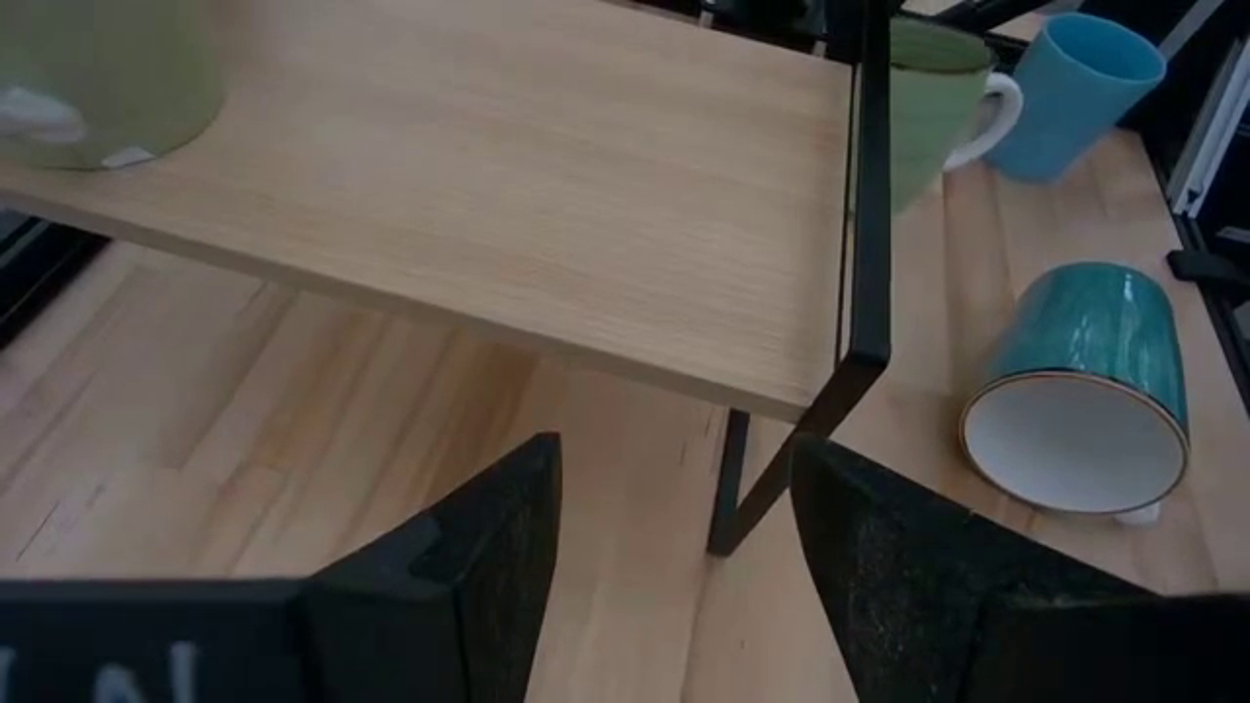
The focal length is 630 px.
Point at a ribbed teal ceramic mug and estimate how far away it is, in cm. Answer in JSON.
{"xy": [1075, 422], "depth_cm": 31.3}
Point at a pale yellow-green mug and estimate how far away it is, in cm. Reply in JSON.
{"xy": [110, 79], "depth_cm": 18.8}
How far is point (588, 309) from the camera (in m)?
0.204
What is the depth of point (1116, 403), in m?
0.291
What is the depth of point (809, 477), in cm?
9.7
